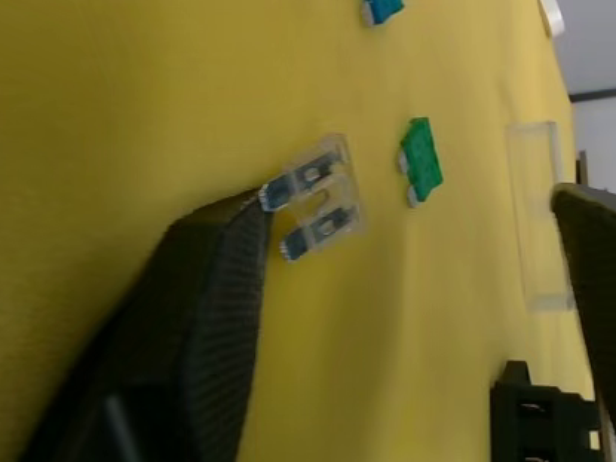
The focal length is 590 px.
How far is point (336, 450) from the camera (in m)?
0.095
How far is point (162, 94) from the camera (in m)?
0.070
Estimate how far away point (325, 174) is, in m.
0.097
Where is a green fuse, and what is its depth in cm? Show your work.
Position in the image: (420, 167)
Opposite edges: (409, 125), (427, 197)
Size in pixels = √((427 − 409)² + (197 − 125)²) = 74 px
Physical size ≈ 1.9 cm
Depth = focal length × physical size / size in pixels = 590 × 1.9 / 74 = 15.1 cm
